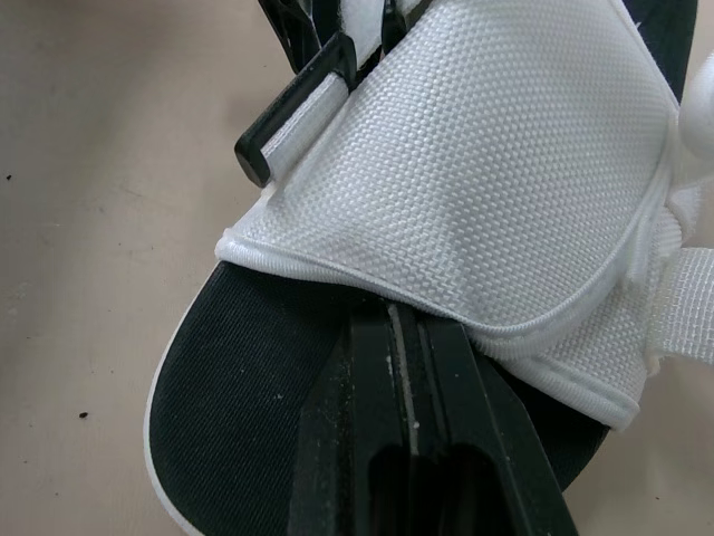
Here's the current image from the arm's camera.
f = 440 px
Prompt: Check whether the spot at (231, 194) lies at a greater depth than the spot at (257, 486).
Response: yes

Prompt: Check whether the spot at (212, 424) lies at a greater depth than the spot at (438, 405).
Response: yes

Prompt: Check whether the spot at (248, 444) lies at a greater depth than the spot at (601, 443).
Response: no

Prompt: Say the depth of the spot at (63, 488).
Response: 9.3 cm

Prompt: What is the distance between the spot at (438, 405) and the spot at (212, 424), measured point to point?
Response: 5.3 cm

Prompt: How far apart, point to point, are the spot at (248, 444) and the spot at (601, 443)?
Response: 8.8 cm

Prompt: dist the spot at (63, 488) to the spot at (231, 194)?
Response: 8.9 cm

